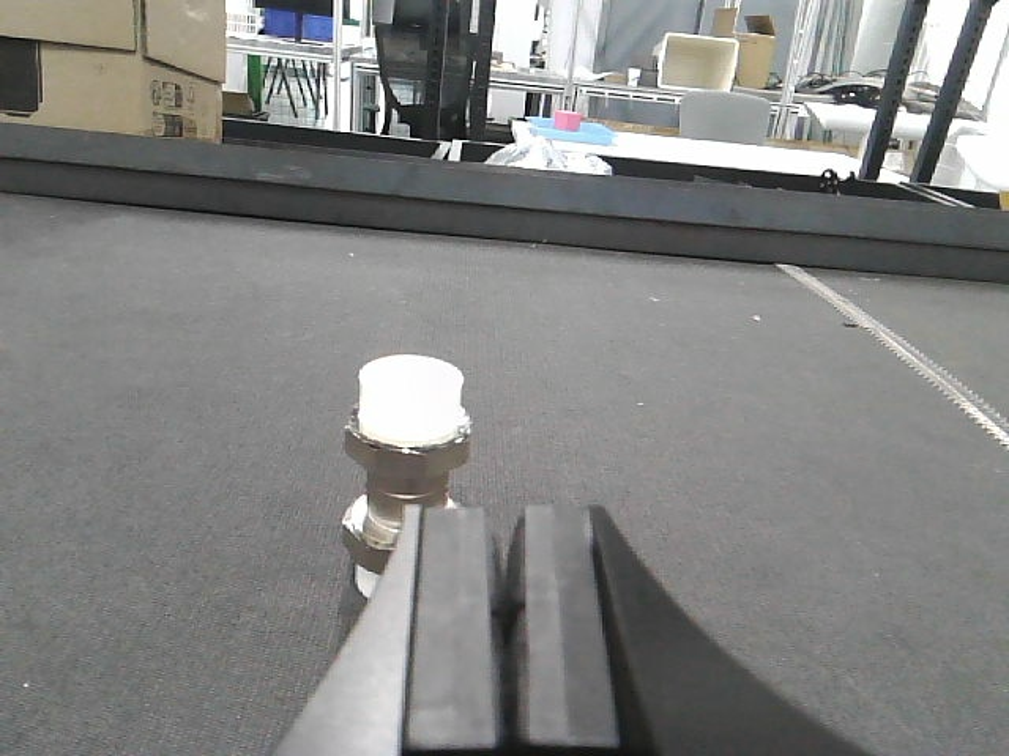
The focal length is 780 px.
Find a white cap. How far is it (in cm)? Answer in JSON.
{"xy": [412, 392], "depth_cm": 31.0}
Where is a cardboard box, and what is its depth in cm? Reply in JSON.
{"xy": [123, 66], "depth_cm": 91.5}
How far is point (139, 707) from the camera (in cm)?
24.8
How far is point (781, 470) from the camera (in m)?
0.45
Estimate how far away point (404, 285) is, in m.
0.70
